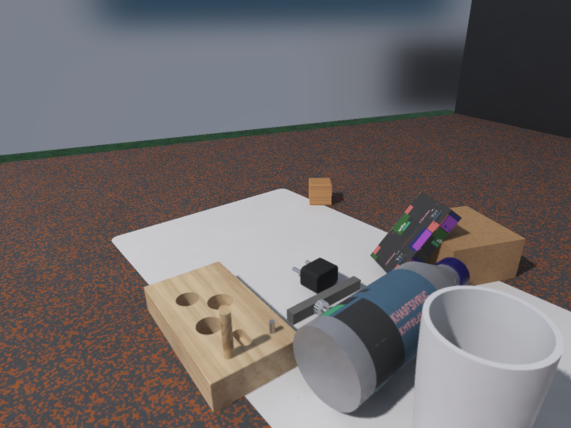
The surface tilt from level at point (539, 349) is 88 degrees.
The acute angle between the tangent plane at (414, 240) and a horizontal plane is 52 degrees.
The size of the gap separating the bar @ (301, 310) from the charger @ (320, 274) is 9 mm.
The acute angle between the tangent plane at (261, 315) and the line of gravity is 90 degrees.
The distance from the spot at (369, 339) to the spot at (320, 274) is 131 mm.
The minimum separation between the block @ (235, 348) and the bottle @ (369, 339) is 5 mm.
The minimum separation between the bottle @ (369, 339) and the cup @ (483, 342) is 19 mm.
